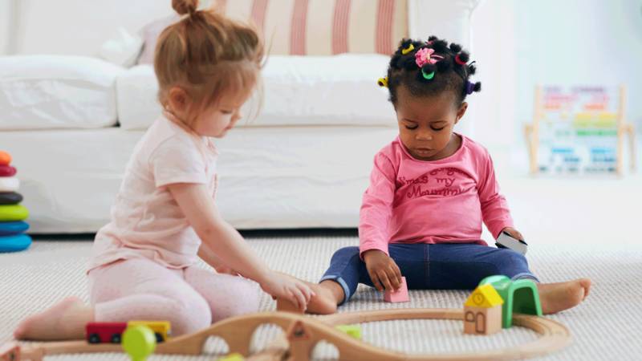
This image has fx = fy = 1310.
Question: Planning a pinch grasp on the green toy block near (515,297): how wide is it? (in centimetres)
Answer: ~9.0 centimetres

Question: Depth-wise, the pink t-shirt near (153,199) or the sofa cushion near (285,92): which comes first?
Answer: the pink t-shirt

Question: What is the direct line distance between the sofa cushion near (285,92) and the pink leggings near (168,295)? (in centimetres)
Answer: ~115.7 centimetres

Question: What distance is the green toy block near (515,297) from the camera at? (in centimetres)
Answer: ~219.3 centimetres

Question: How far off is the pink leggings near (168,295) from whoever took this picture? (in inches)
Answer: ~80.1 inches

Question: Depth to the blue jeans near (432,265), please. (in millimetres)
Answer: ~2421 millimetres

